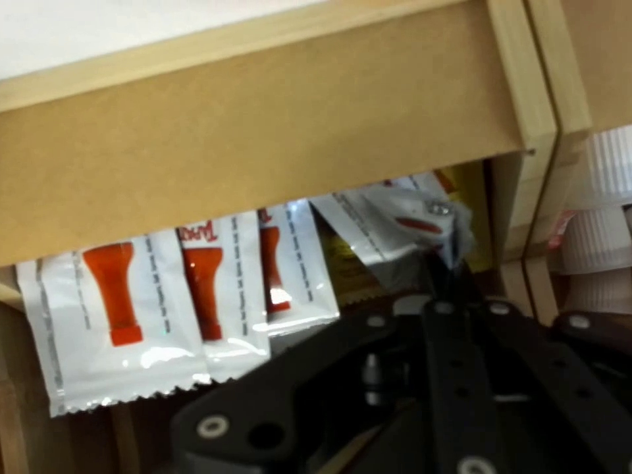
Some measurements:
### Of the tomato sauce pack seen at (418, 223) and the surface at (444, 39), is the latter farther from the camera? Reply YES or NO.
NO.

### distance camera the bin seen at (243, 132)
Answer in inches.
5.1 in.

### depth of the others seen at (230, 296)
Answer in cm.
14.2 cm.

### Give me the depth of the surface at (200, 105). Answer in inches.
5.2 in.

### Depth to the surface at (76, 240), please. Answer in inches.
5.3 in.

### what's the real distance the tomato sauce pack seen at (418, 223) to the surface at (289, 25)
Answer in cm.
6.7 cm.

